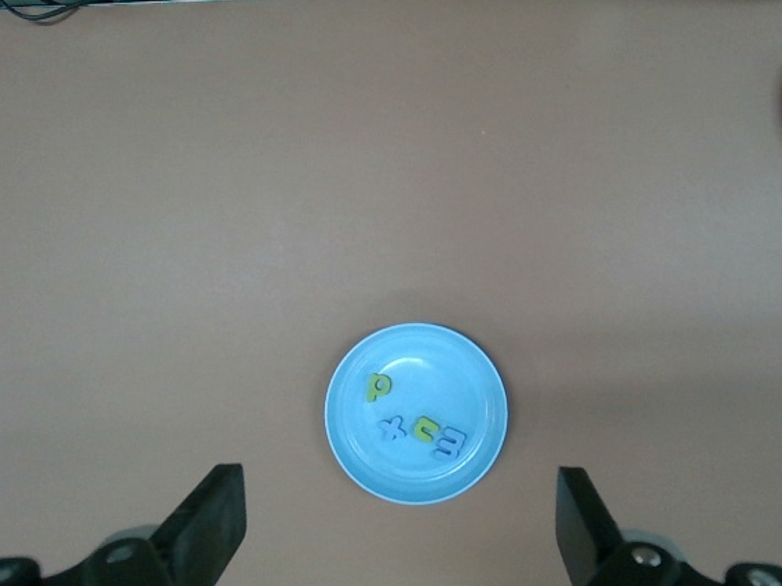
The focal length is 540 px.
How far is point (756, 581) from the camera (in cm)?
9.5
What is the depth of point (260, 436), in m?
0.605
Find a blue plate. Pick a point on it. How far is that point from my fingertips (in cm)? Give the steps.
Where the fingertips would meet: at (400, 497), depth ≈ 16.4 cm
Blue plate: at (416, 400), depth ≈ 60.1 cm
Ahead = object depth - fingertip depth = 60.1 - 16.4 = 43.7 cm
Right of the fingertips ≈ -0.9 cm
Down from the fingertips ≈ 5.6 cm
Total distance = √(ahead² + right² + down²) = √(43.7² + (-0.9)² + 5.6²) = 44.1 cm
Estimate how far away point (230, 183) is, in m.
0.605
